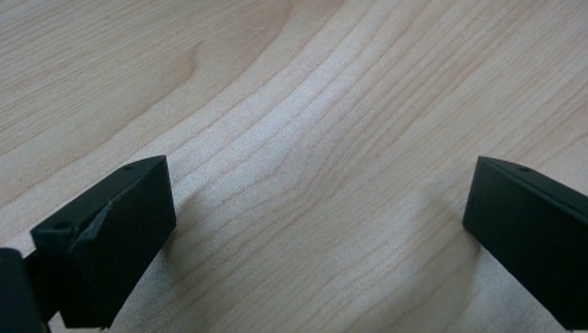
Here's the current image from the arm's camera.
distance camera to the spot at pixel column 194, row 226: 10.7 cm
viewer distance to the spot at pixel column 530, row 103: 12.9 cm
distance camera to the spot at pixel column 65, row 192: 11.2 cm
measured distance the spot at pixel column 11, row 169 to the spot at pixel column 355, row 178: 13.2 cm
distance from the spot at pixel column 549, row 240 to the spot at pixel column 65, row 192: 14.9 cm
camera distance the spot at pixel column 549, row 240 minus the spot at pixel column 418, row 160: -5.3 cm
